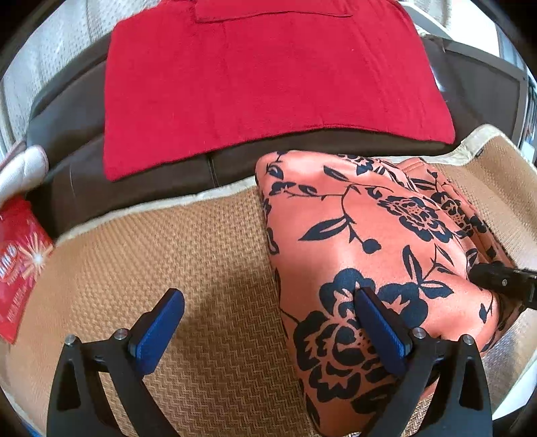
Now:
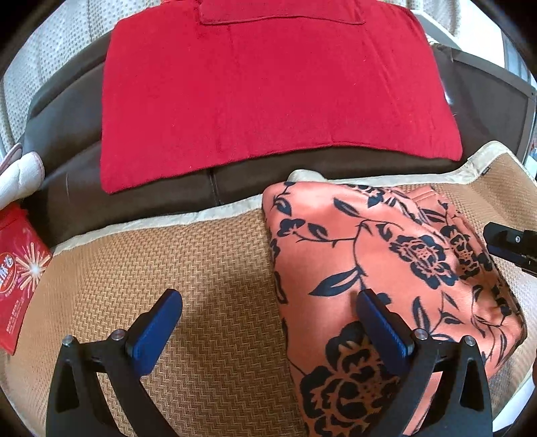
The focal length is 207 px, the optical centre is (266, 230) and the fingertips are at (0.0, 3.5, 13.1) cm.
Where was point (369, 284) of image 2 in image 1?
[358, 230]
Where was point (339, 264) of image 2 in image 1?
[328, 213]
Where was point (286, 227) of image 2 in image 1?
[277, 187]
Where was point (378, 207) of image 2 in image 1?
[367, 174]
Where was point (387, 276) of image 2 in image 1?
[376, 225]
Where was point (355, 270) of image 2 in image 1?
[344, 218]
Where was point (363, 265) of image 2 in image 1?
[351, 214]
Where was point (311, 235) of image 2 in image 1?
[301, 192]
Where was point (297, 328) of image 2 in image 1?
[289, 276]
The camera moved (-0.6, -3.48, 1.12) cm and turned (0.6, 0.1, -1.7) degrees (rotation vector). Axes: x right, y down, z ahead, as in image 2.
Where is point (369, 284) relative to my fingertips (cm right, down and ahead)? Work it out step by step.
Same point in image 1: (358, 230)
Lens distortion: too large to triangulate
Estimated depth ≈ 13.1 cm
Right of the camera ≈ 7.4 cm
Down from the camera ≈ 3.8 cm
Offset = (right, down, depth) − fingertips = (7.4, 3.8, 13.1) − (0.0, 3.5, 13.1) = (7.4, 0.3, 0.0) cm
Between the fingers? no
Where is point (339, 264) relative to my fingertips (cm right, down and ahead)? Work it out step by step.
Same point in image 1: (328, 213)
Lens distortion: small
Corrected for the turn = (328, 213) rotated by (-0.6, -0.1, 1.7) degrees = (328, 217)
Shift in y = 217 − 264 = -47 px
Pixels from centre = 217 − 230 = -13 px
Depth = (focal length × move down − pixels from centre × move ahead) / shift = (207 × (-3.48) − (-13) × 1.12) / (-47) = (-720.36 − (-14.56)) / (-47) = -705.8 / (-47) = 15.0 cm
Right of the camera ≈ 5.6 cm
Down from the camera ≈ 2.6 cm
Offset = (right, down, depth) − fingertips = (5.6, 2.6, 15.0) − (0.0, 3.5, 13.1) = (5.6, -0.9, 1.9) cm
Between the fingers? no
